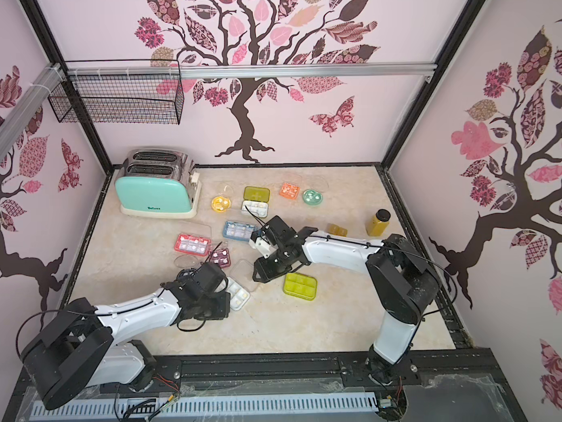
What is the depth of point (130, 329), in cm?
50.3
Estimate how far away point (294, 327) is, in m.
0.84
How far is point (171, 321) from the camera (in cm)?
59.5
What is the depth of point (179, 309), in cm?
59.4
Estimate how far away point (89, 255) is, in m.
0.98
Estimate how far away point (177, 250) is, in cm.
97.4
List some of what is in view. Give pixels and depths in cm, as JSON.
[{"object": "green round pillbox", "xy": [311, 197], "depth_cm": 112.6}, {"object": "red rectangular pillbox", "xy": [186, 243], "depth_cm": 98.9}, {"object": "white slotted cable duct", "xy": [86, 410], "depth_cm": 70.7}, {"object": "mint green toaster", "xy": [154, 182], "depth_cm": 97.9}, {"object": "yellow round pillbox", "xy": [221, 204], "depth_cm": 109.3}]
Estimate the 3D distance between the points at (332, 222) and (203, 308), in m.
0.57
